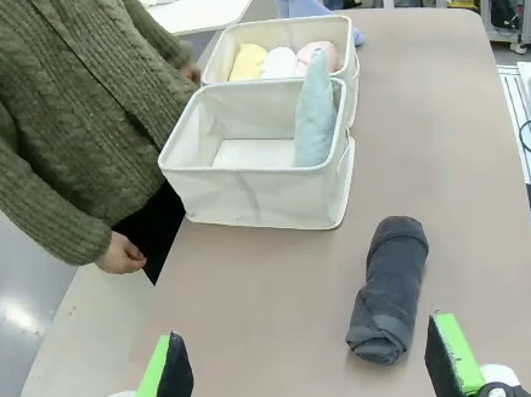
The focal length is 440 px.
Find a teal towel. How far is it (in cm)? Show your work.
Location: (315, 114)
Edges: (297, 108), (334, 110)
Size in pixels = √((334 - 297)² + (110 - 108)²) = 37 px
Real size ≈ 6.0 cm
Depth = focal length · real size / size in pixels = 440 · 6.0 / 37 = 71.4 cm
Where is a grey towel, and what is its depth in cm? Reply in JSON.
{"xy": [379, 335], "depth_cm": 49.1}
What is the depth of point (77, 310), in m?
1.82
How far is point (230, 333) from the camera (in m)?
0.62
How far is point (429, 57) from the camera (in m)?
0.93
